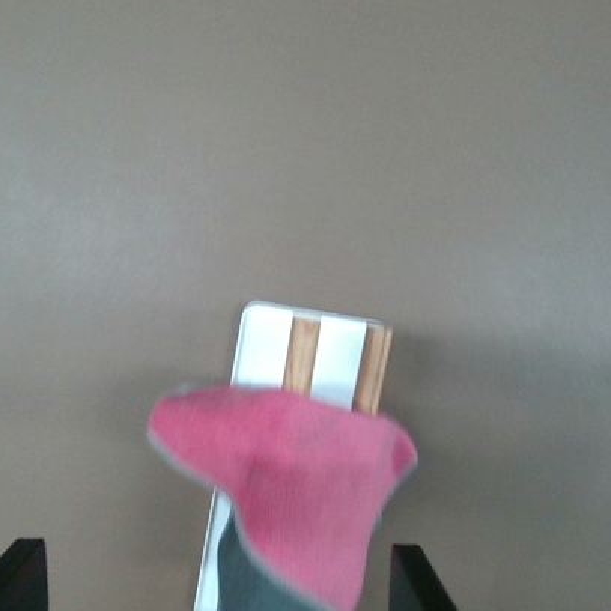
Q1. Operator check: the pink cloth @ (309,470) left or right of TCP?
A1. right

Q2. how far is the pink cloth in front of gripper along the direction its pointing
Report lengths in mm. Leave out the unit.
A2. 132

